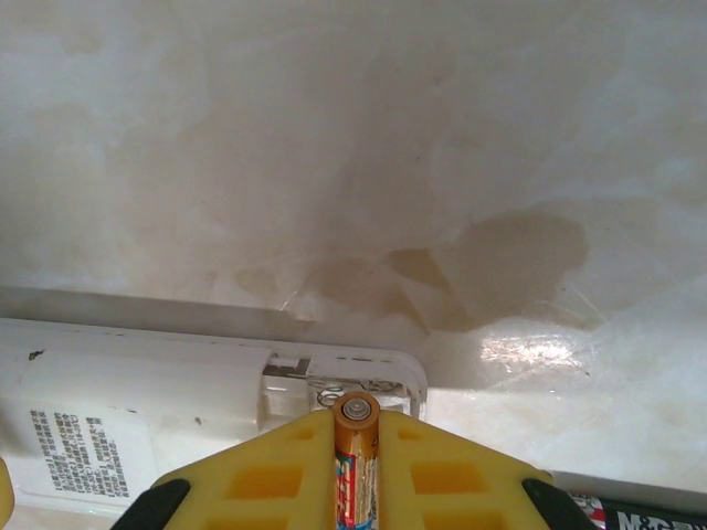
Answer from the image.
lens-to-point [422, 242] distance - 9 cm
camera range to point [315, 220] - 9 cm
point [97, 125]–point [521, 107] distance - 9 cm
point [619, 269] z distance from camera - 9 cm
